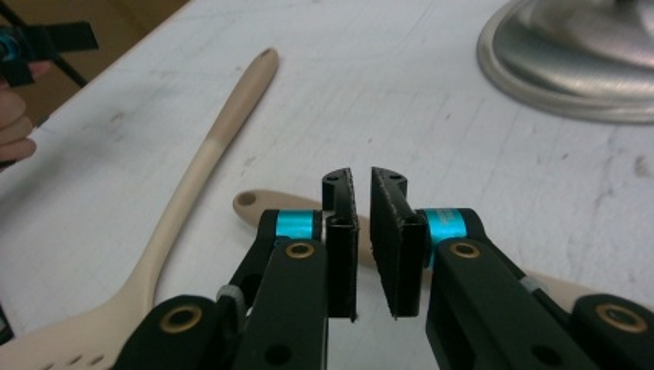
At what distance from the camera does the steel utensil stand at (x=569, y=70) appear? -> 16.1 centimetres.
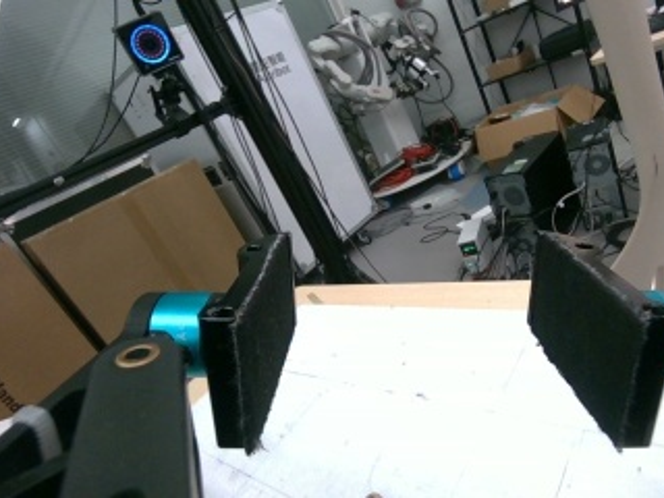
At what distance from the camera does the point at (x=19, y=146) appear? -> 249.2 centimetres.
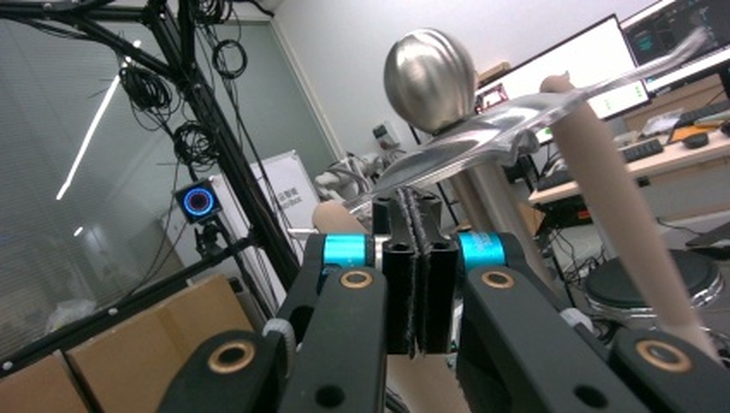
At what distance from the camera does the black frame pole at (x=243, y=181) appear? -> 151.3 centimetres.
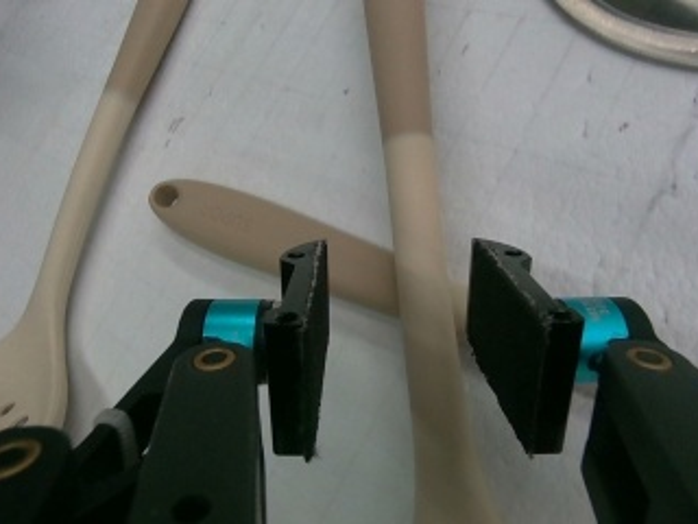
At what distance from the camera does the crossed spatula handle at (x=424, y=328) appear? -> 10.4 centimetres.
